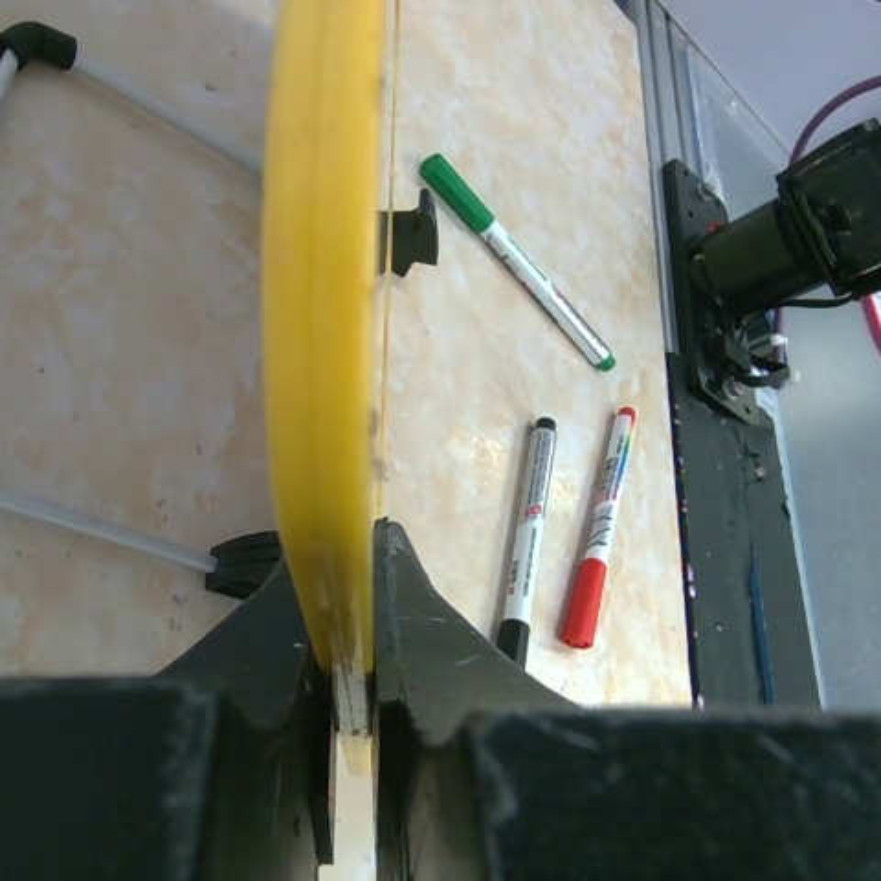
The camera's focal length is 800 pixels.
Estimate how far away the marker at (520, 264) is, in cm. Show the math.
True size ≈ 14.3 cm
Edge pixels: (426, 159), (612, 366)
Apparent size = √((612 - 426)² + (366 - 159)²) = 278 px
Distance from the camera = focal length × true size / apparent size = 800 × 14.3 / 278 = 41.2 cm
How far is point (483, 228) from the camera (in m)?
0.377
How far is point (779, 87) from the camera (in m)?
0.722
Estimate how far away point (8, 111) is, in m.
0.240
